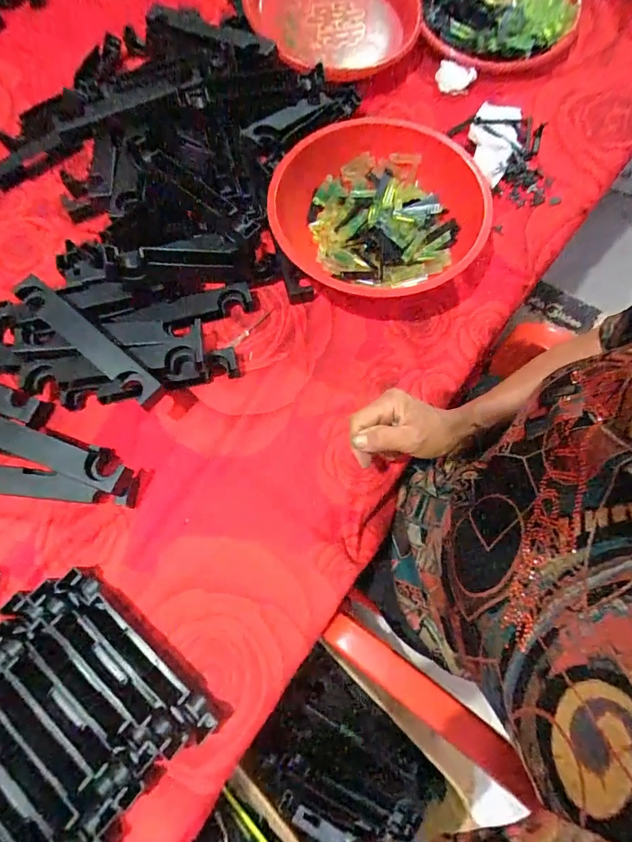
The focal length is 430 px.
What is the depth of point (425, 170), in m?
0.476
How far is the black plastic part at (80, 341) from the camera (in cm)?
44.0
